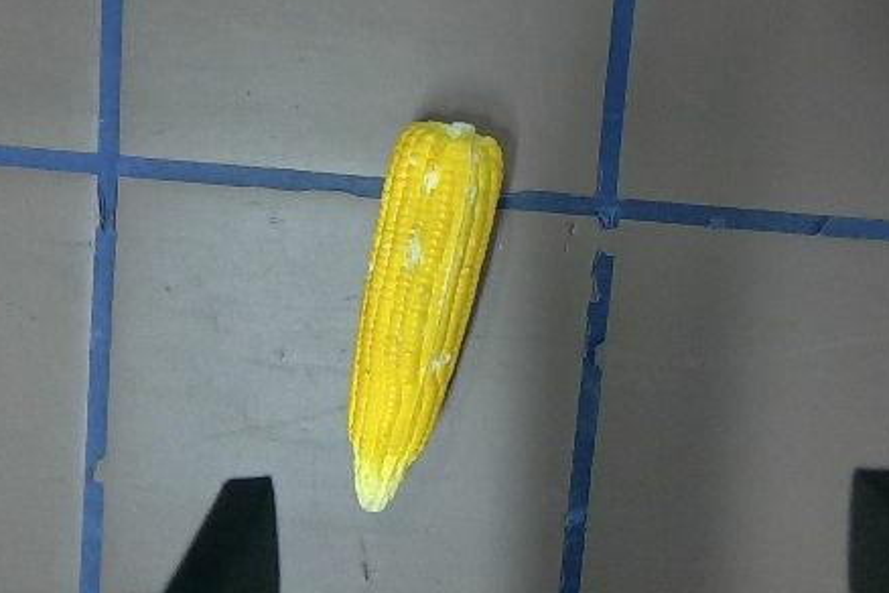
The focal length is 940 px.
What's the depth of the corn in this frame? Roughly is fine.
That's 40 cm.
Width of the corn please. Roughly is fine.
It measures about 5 cm.
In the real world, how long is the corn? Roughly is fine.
It measures roughly 18 cm.
